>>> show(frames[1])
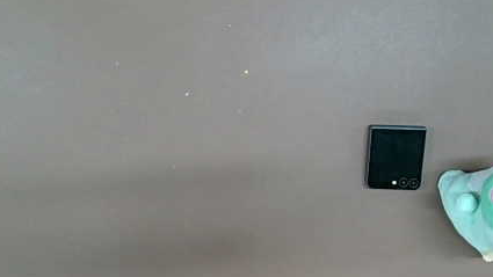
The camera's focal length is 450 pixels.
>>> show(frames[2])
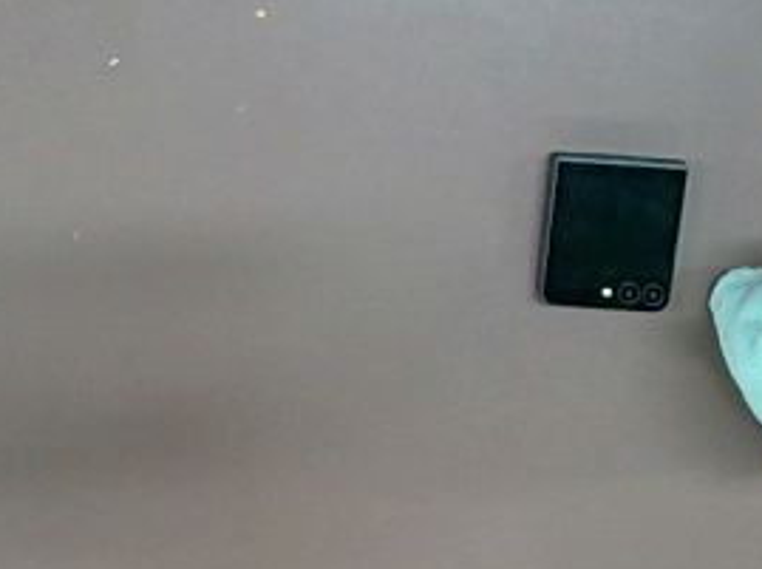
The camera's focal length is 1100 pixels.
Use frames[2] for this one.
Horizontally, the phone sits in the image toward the right.
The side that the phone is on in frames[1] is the right.
